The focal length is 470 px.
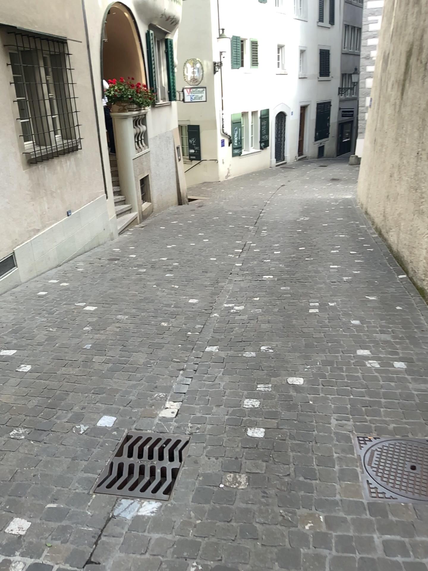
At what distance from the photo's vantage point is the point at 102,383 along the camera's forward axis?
318cm

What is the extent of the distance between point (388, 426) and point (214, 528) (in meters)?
1.19

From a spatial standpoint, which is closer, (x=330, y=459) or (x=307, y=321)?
(x=330, y=459)

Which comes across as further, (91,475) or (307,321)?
(307,321)

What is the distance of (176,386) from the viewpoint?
3162 mm

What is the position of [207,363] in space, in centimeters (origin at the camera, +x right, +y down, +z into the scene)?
(-4, 62, 347)

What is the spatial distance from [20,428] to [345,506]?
178cm

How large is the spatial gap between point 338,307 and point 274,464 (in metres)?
2.40

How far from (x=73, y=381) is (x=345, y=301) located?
2.71 meters

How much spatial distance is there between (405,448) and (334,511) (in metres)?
0.64

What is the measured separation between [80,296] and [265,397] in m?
2.66

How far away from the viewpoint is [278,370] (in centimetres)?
332

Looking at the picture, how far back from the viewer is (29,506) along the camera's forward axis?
82.3 inches

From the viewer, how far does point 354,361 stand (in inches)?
134

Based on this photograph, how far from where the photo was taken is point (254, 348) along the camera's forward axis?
146 inches

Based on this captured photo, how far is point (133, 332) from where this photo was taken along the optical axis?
4047mm

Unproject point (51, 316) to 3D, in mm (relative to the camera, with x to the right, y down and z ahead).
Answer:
(-1499, 347, 4391)

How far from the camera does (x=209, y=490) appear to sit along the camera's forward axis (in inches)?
86.2

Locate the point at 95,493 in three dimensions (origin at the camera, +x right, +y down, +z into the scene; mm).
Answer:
(-541, 985, 2186)

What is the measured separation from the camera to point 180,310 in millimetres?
4562
